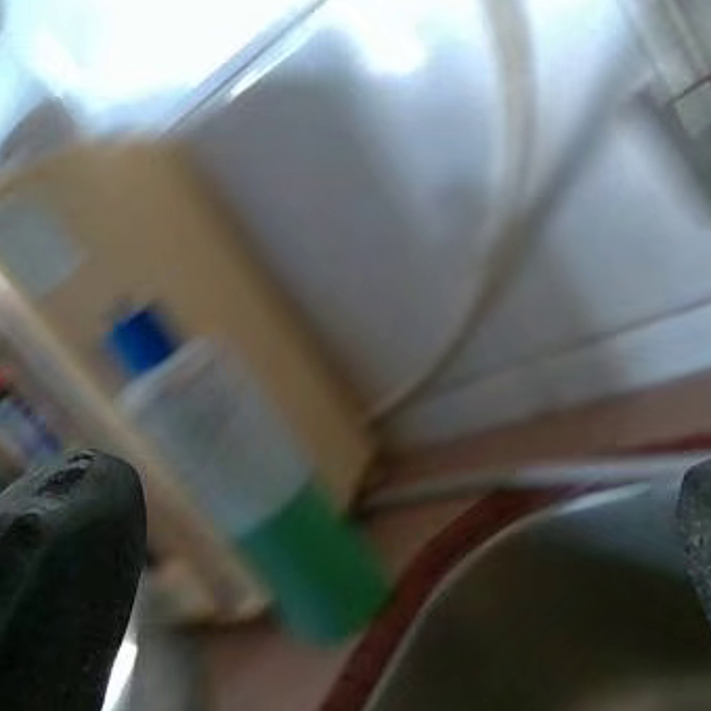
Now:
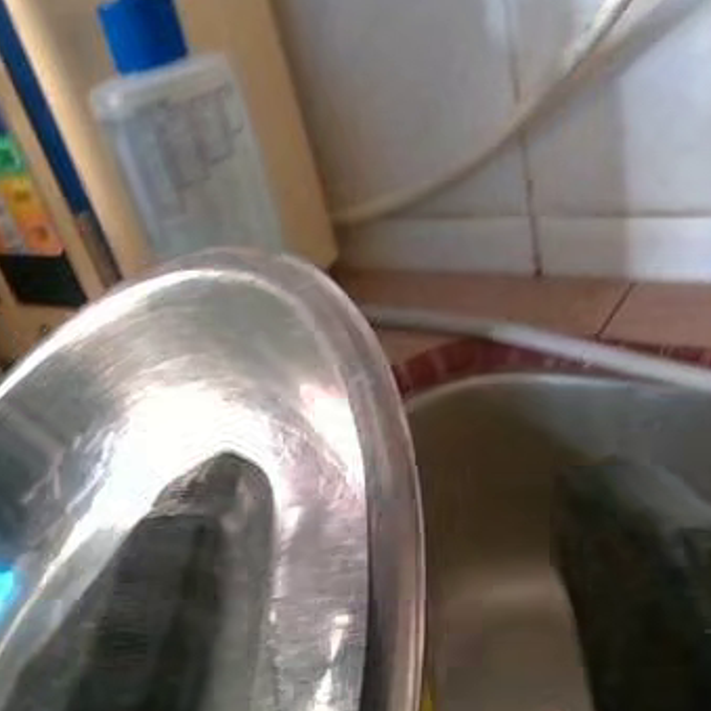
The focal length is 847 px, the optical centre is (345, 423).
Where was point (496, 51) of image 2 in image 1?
[441, 247]
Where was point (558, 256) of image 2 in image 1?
[561, 389]
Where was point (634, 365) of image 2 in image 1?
[642, 469]
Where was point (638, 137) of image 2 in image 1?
[582, 274]
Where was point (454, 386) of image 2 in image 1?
[495, 539]
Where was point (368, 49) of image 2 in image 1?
[343, 277]
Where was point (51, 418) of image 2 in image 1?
hidden
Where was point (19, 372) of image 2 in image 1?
hidden
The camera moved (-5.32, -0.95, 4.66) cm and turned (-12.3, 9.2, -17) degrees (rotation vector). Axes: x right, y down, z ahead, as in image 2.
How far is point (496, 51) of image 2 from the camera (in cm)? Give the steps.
In image 1: (441, 247)
Lens distortion: small
With the camera's turn undone = (441, 247) rotated by (12.3, -9.2, 17) degrees = (386, 69)
Disparity in x = 386 − 496 = -110 px
Pixels from centre = 386 − 345 = 41 px
Depth = (focal length × move right − pixels from centre × move ahead) / disparity = (847 × (-5.32) − 41 × 4.66) / (-110) = (-4506.04 − 191.06) / (-110) = -4697.1 / (-110) = 42.7 cm
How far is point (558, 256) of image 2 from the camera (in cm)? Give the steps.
In image 1: (561, 389)
Lens distortion: small
With the camera's turn undone = (561, 389) rotated by (12.3, -9.2, 17) degrees = (453, 254)
Disparity in x = 453 − 558 = -105 px
Pixels from centre = 453 − 345 = 108 px
Depth = (focal length × move right − pixels from centre × move ahead) / disparity = (847 × (-5.32) − 108 × 4.66) / (-105) = (-4506.04 − 503.28) / (-105) = -5009.32 / (-105) = 47.7 cm
